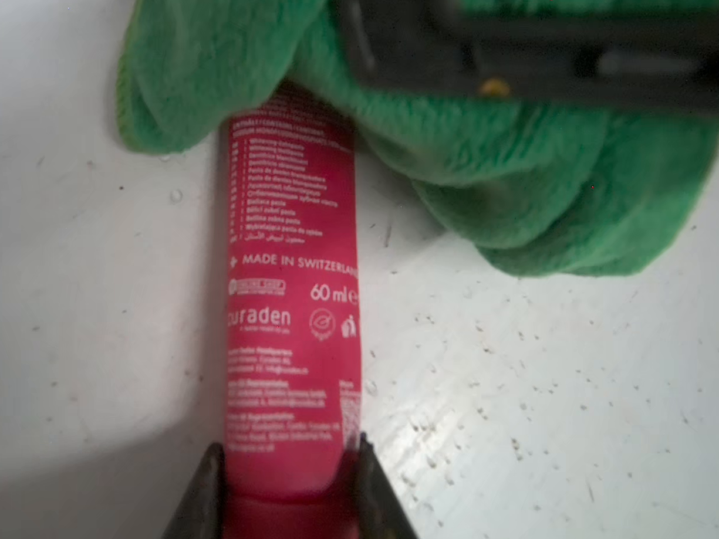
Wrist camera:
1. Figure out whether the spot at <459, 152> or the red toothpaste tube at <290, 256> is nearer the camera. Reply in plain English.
In the depth comparison of the red toothpaste tube at <290, 256> and the spot at <459, 152>, the closer one is the spot at <459, 152>.
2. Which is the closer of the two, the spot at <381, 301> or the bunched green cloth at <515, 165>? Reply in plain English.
Between the spot at <381, 301> and the bunched green cloth at <515, 165>, the one that comes first in depth is the bunched green cloth at <515, 165>.
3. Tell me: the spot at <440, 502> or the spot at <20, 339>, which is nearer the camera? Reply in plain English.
The nearer to the camera, of the spot at <440, 502> and the spot at <20, 339>, is the spot at <20, 339>.
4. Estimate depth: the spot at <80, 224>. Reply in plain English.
The camera's distance to the spot at <80, 224> comes out to 0.090 metres.
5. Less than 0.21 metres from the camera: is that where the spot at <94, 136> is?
Yes.
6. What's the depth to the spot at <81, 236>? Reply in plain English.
The estimated depth of the spot at <81, 236> from the camera is 0.090 metres.
